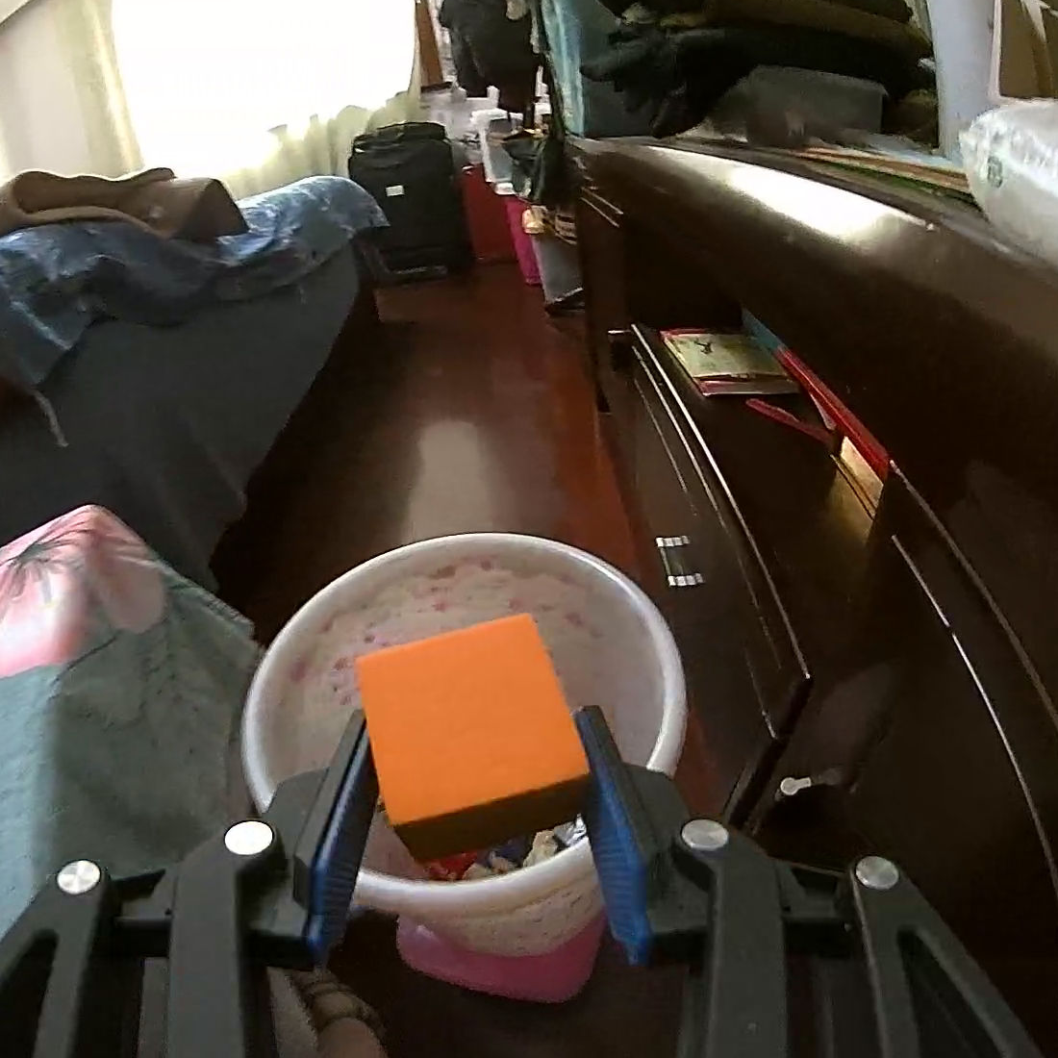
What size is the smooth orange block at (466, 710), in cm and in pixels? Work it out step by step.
True span: about 4.0 cm
Opposite edges: (446, 634), (500, 841)
Span in the image = sqrt((500 - 446)^2 + (841 - 634)^2) = 214 px
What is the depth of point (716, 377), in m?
0.576
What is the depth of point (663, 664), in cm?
26.3
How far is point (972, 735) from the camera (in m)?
0.144
